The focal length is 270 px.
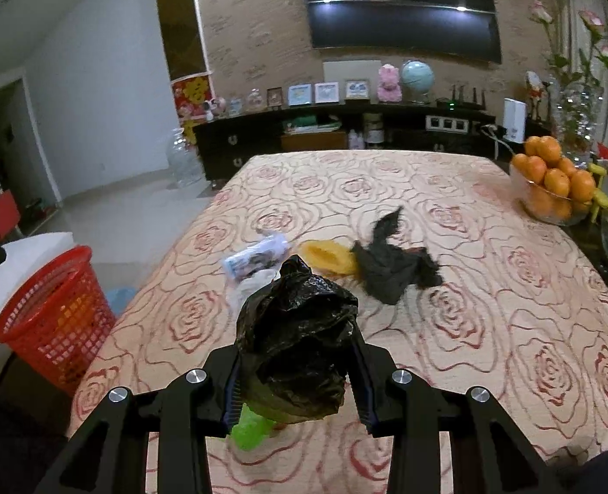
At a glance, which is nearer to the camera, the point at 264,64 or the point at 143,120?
the point at 264,64

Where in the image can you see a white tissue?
(254, 282)

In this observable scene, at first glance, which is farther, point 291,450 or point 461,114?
point 461,114

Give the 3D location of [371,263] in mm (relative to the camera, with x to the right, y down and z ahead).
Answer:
(58, 14, 224)

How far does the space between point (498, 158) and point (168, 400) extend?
1.570 m

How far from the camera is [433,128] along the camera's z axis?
1.156 metres

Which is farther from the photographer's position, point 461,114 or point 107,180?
point 107,180

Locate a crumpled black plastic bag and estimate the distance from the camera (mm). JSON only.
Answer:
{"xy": [297, 332], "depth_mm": 80}

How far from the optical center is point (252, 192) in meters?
0.492

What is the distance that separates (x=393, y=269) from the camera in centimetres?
21.8

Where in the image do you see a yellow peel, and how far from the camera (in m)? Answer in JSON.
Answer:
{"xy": [327, 254], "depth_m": 0.225}

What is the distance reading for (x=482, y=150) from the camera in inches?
43.97

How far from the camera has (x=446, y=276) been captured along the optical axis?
262mm

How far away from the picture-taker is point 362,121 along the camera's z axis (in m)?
1.401

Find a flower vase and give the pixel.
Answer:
(576, 105)

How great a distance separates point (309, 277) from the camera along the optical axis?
9.1cm

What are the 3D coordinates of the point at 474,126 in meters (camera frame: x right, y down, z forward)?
(0.905, -0.654, 1.117)

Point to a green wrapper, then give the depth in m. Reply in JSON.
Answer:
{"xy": [249, 428], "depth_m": 0.139}

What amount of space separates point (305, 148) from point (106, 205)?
1.842 m

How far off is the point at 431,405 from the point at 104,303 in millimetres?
392

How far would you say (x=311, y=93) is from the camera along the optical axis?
1268mm

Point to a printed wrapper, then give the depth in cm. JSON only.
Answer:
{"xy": [258, 258], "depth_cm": 24.9}

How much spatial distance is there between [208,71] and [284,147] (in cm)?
89.4
